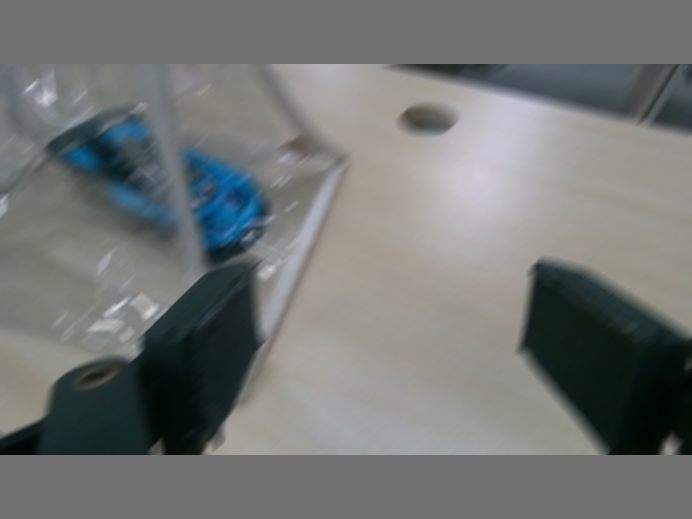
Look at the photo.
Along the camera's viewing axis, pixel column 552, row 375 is 8.6 cm out.
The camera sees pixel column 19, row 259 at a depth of 26.1 cm.
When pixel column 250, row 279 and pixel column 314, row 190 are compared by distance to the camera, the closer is pixel column 250, row 279.
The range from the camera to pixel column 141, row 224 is 27.8 cm.
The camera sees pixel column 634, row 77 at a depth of 159.1 cm.
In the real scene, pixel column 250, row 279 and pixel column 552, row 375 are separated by 7.1 cm, point to point.
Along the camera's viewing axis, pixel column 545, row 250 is 25.8 cm out.
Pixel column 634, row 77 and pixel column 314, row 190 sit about 191.0 cm from each other.
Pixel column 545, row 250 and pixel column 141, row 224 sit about 27.7 cm from each other.
